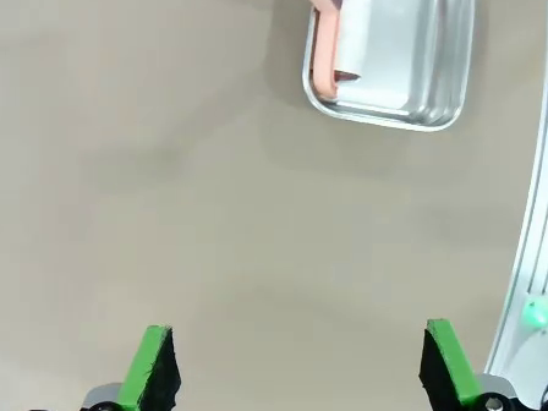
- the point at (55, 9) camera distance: 33.7cm
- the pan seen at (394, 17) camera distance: 35.5cm
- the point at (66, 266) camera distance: 38.0cm
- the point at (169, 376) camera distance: 13.2cm
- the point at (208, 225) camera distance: 38.0cm
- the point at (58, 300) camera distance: 38.5cm
